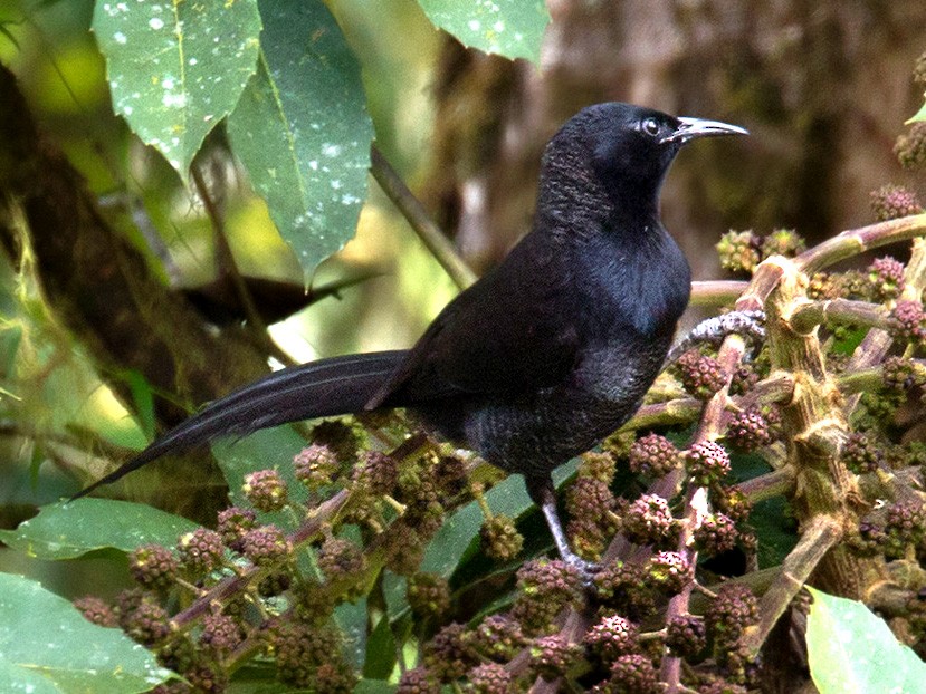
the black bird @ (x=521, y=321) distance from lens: 80.4 centimetres
